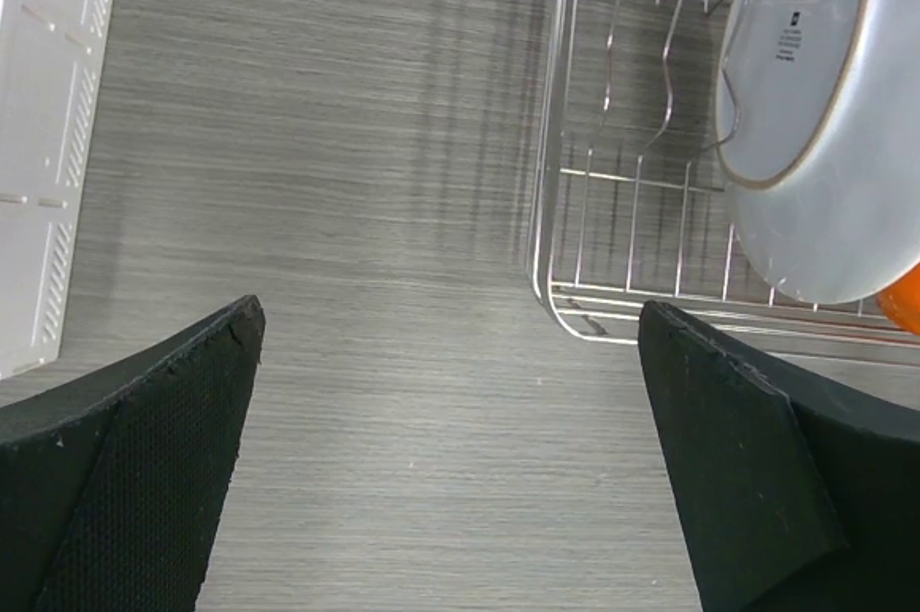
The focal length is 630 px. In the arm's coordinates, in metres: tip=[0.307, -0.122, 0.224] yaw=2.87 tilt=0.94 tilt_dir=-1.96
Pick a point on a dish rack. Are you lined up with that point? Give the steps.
Dish rack: at (630, 227)
Going straight down, the gripper lands at: (406, 286)
Gap right in the image: about 0.134 m
Gap up in the image: about 0.034 m
Image right, in the arm's axes = (cos(yaw), sin(yaw)) = (cos(2.87), sin(2.87)) = (-0.963, 0.268)
Image up, in the arm's axes = (-sin(yaw), cos(yaw)) = (-0.268, -0.963)
Move = gap right * image right + gap up * image up = 0.134 * (-0.963, 0.268) + 0.034 * (-0.268, -0.963) = (-0.138, 0.003) m
Target = tip + move = (0.307, -0.122) + (-0.138, 0.003) = (0.169, -0.119) m
Distance to move = sqrt((-0.138)^2 + 0.003^2) = 0.138 m
Lined up (within 0.02 m)? 0.138 >= 0.02, so no
